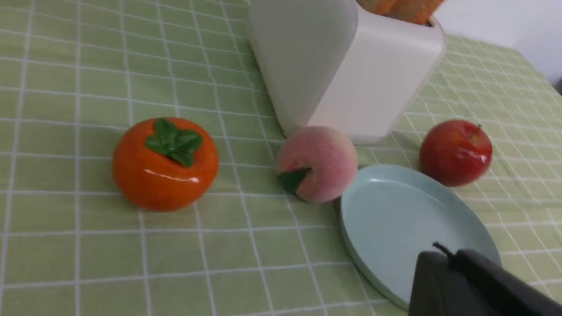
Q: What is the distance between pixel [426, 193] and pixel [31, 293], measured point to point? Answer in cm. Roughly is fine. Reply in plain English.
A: A string stretched from pixel [426, 193] to pixel [31, 293] would measure 42 cm.
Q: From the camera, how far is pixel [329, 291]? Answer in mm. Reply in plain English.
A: The camera is separated from pixel [329, 291] by 409 mm.
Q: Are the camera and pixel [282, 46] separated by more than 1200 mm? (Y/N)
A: N
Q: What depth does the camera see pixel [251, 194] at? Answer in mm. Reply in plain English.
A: The distance from the camera to pixel [251, 194] is 451 mm.
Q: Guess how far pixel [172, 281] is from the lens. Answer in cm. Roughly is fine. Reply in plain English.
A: The range from the camera to pixel [172, 281] is 35 cm.
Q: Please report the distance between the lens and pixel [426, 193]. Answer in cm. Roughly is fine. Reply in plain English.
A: From the lens, pixel [426, 193] is about 55 cm away.
